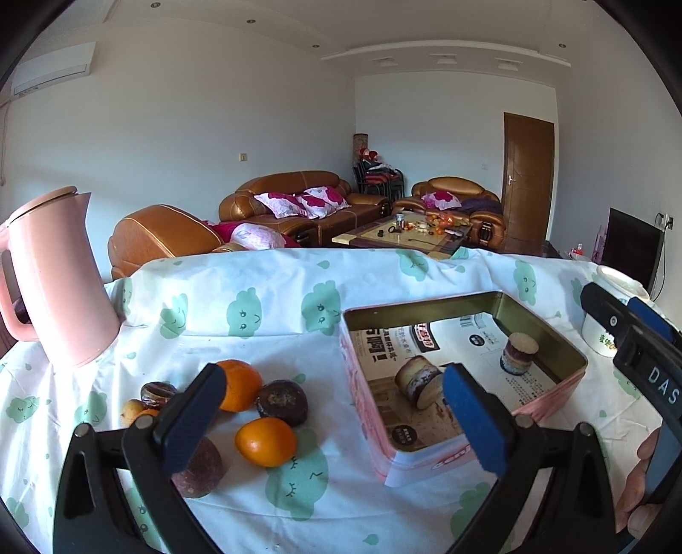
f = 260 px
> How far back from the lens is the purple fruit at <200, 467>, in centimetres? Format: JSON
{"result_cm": 11.3}
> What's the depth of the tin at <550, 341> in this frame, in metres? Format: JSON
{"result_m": 0.188}
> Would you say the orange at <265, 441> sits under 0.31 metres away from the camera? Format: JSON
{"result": true}
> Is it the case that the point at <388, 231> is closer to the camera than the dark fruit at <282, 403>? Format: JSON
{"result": false}
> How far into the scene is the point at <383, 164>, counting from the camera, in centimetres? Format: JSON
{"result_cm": 381.6}
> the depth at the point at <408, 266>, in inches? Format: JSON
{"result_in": 11.9}
